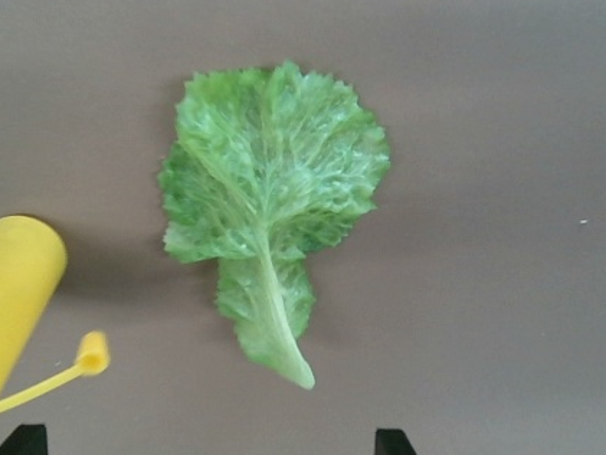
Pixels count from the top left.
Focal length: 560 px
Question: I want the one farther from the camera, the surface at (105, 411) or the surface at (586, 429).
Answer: The surface at (586, 429)

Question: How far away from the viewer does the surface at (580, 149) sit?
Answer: 12 inches

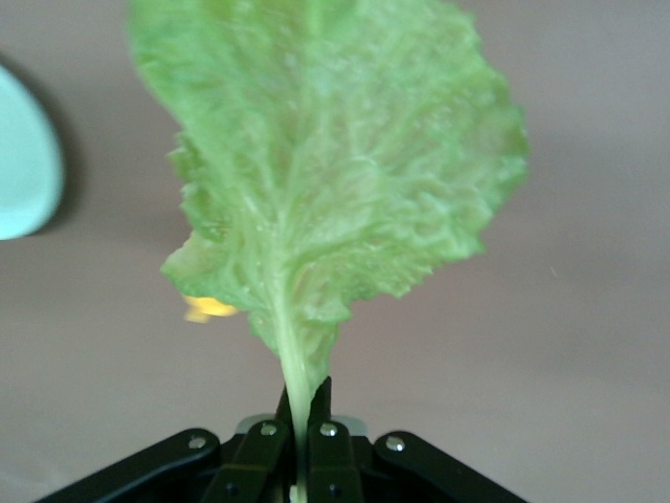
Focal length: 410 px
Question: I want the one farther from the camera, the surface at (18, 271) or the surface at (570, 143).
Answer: The surface at (18, 271)

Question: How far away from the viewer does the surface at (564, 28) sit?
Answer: 13 inches

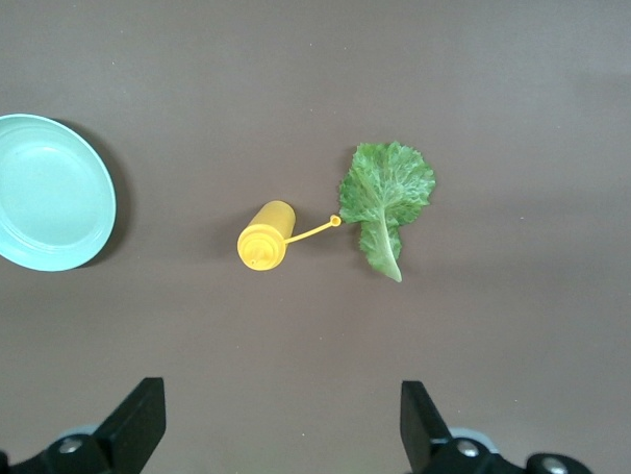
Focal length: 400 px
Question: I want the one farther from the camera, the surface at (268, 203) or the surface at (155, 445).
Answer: The surface at (268, 203)

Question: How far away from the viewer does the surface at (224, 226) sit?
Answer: 21 inches

